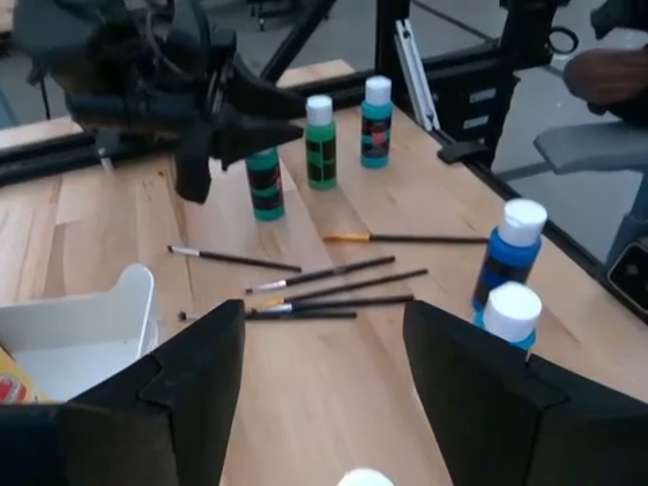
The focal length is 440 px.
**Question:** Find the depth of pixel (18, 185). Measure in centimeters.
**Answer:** About 53.3 centimeters.

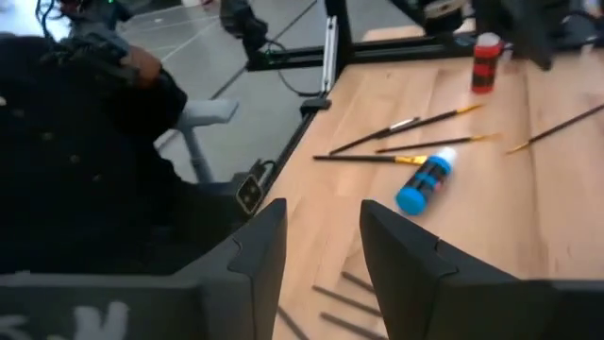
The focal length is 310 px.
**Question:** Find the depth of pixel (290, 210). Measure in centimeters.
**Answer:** About 42.9 centimeters.

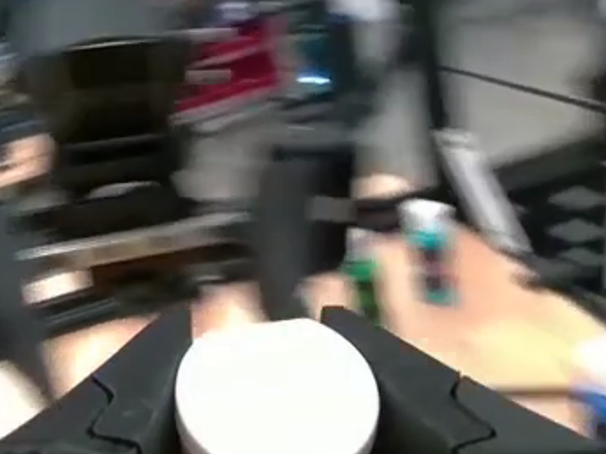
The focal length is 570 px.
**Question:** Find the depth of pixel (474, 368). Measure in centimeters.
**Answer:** About 49.3 centimeters.

